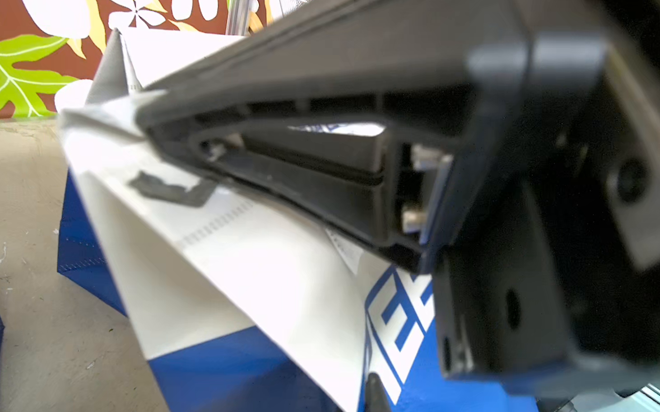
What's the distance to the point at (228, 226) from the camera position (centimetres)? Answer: 8.2 centimetres.
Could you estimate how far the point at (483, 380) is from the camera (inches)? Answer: 2.4 inches.
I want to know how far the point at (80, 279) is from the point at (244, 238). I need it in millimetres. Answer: 357 millimetres.
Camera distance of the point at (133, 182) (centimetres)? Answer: 7.7 centimetres.
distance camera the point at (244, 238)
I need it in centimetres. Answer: 8.2 centimetres.
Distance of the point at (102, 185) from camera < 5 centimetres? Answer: No.
